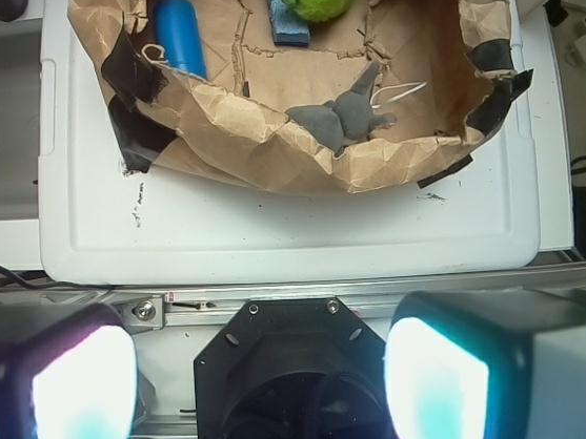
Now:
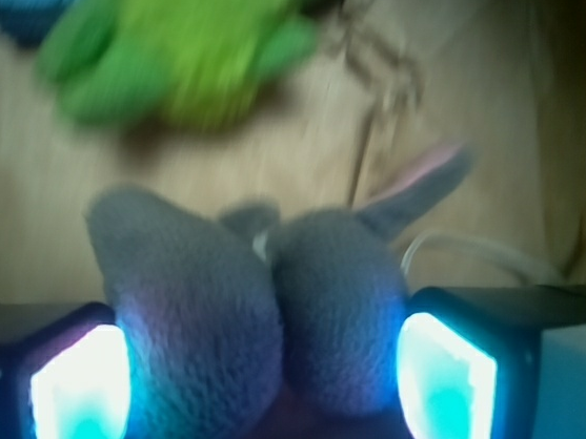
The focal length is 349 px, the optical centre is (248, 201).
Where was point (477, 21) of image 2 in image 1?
[415, 42]
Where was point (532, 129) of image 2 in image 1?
[434, 78]
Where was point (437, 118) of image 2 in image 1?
[400, 75]
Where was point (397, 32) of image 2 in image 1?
[386, 47]
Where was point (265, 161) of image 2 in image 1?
[344, 90]
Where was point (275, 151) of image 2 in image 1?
[347, 87]
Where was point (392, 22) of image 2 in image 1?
[384, 44]
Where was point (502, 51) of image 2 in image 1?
[424, 52]
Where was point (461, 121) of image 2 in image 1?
[408, 76]
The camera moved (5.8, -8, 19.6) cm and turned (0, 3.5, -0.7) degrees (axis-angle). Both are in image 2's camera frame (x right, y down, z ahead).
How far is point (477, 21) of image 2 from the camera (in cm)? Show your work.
In image 1: (415, 42)
Lens distortion: too large to triangulate
Estimated depth ≈ 9.5 cm
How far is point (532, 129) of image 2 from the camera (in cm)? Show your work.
In image 1: (434, 78)
Lens distortion: too large to triangulate
Estimated depth ≈ 9.2 cm
